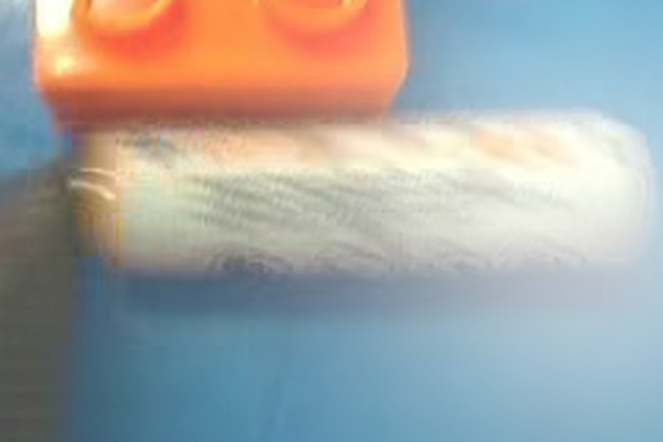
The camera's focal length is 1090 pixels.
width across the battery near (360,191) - 0.013 m.
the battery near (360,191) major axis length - 0.049 m.
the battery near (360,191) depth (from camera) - 0.091 m.
